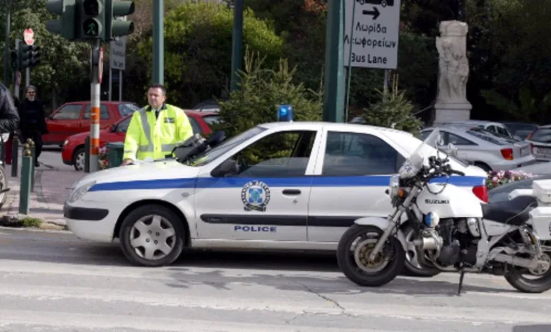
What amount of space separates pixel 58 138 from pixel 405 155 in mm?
21802

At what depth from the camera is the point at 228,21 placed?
45.6 m

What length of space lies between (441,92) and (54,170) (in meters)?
21.1

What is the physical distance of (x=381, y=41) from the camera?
13.3 m

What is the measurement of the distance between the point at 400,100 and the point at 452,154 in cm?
349

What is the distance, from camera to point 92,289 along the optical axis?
8641 mm

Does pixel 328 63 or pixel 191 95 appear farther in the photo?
pixel 191 95

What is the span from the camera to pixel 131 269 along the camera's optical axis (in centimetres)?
976

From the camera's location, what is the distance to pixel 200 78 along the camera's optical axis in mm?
45469

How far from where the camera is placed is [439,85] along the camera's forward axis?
4044 centimetres

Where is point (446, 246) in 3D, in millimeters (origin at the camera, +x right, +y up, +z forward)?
(1528, -718, 8953)

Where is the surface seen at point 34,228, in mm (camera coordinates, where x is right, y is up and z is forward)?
(-3061, -796, 12719)

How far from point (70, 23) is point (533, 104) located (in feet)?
107

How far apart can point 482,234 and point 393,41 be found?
16.2ft

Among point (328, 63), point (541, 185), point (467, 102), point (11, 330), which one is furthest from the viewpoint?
point (467, 102)

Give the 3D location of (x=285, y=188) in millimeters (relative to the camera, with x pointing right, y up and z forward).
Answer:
(100, -218, 9773)

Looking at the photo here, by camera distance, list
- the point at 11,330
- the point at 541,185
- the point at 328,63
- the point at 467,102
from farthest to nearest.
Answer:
the point at 467,102 → the point at 328,63 → the point at 541,185 → the point at 11,330

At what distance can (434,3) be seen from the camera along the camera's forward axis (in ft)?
160

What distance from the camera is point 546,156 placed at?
22.6 meters

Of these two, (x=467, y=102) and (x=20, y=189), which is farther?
(x=467, y=102)

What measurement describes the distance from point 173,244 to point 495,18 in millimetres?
37279

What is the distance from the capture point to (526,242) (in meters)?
9.00

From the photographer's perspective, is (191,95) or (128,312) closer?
(128,312)
